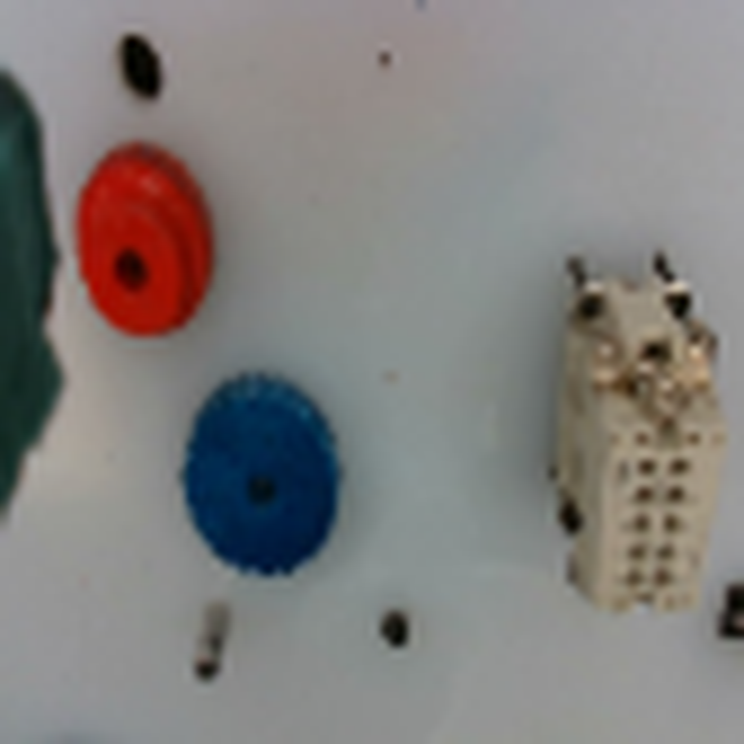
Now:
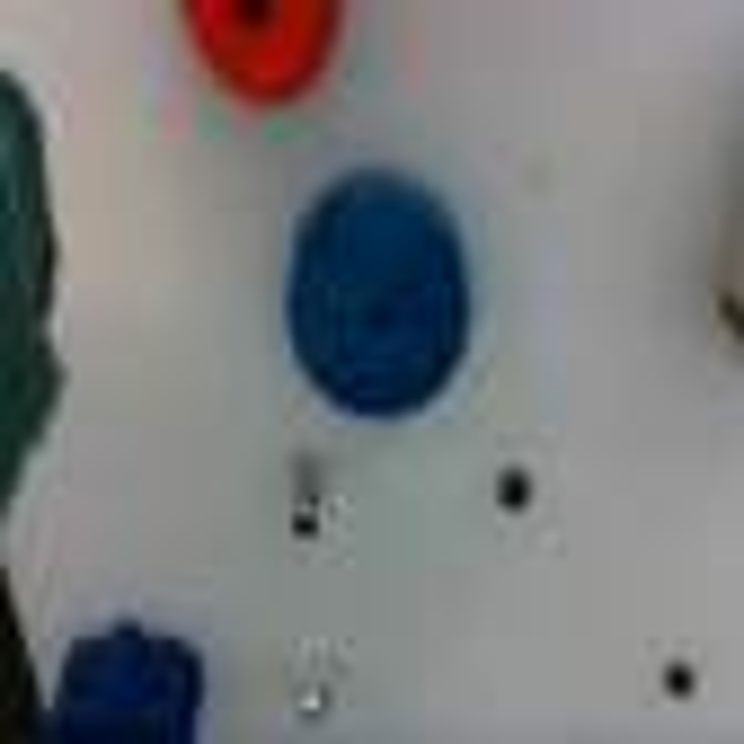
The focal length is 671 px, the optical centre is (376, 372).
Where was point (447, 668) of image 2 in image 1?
[558, 598]
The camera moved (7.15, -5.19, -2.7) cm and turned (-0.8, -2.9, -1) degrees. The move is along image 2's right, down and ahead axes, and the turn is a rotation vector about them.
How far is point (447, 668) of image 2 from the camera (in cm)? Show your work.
Match in image 1: (558, 598)
Lens distortion: too large to triangulate
Depth by eye ~ 36.0 cm
